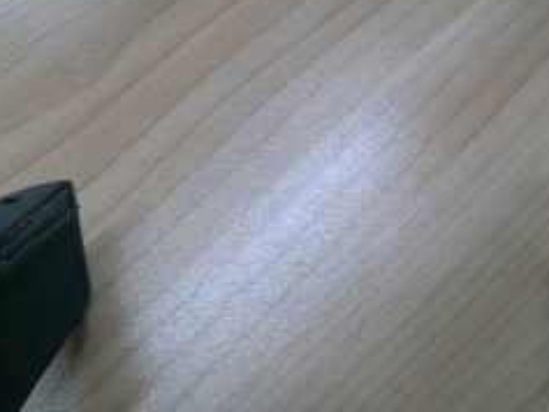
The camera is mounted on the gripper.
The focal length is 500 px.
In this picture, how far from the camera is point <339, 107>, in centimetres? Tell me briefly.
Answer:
In camera coordinates, point <339, 107> has a depth of 11.5 centimetres.
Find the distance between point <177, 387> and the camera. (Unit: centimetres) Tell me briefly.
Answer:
From where the picture was taken, point <177, 387> is about 9.2 centimetres away.
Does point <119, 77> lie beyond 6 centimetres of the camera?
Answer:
yes
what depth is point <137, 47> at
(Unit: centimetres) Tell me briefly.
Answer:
From where the picture was taken, point <137, 47> is about 12.2 centimetres away.
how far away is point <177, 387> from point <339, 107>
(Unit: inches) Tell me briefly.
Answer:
The direct distance between point <339, 107> and point <177, 387> works out to 2.7 inches.
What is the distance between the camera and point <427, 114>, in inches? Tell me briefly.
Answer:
The camera is separated from point <427, 114> by 4.5 inches.
